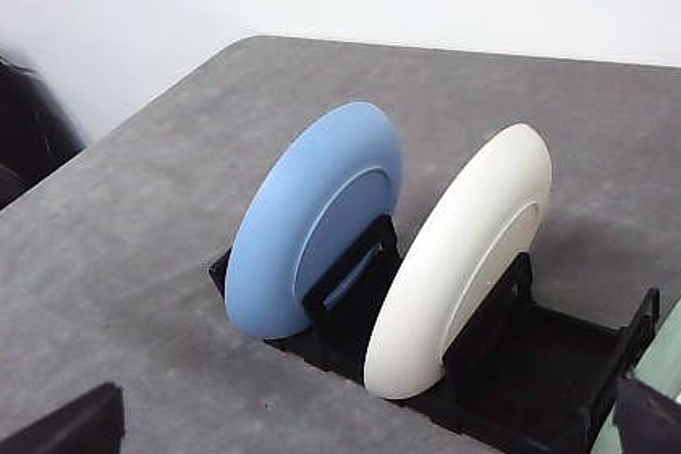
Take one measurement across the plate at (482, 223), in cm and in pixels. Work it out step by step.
Physical size ≈ 18.7 cm
Edges: (371, 391), (541, 138)
Apparent size = sqrt((541 - 371)^2 + (391 - 138)^2) = 305 px
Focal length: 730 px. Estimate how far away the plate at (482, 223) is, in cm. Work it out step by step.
Depth = focal length * physical size / apparent size = 730 * 18.7 / 305 = 44.8 cm
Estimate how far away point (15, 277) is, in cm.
80.8
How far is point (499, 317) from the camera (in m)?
0.520
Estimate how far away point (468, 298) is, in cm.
45.0
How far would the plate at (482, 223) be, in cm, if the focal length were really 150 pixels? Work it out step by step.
Depth = focal length * physical size / apparent size = 150 * 18.7 / 305 = 9.2 cm
